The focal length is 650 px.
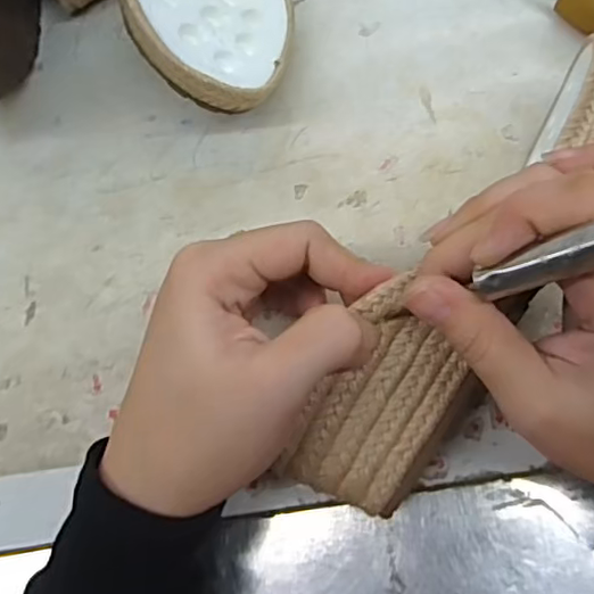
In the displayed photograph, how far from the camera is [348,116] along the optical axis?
0.32 metres

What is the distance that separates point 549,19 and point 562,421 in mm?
231

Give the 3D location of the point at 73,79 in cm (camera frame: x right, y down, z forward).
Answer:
(-11.7, -12.0, 35.9)

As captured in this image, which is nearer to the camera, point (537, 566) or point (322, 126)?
point (537, 566)

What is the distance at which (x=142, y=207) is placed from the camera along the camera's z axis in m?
0.33

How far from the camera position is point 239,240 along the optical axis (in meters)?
0.23

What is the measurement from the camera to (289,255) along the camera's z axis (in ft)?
0.76

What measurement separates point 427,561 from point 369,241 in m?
0.14

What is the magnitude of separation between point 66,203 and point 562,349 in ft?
0.81

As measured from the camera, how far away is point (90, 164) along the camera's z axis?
1.110ft

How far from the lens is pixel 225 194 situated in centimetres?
32.2

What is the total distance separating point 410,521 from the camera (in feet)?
0.96

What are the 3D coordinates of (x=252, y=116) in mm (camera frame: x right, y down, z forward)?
(-22, -95, 333)

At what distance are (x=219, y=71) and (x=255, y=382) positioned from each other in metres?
0.16

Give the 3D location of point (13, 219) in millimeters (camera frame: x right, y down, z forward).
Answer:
(-132, -42, 339)

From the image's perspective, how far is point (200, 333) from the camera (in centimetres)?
21.8

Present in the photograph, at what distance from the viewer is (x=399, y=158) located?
31.2 centimetres

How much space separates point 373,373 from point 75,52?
9.91 inches

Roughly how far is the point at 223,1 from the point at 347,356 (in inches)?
7.91
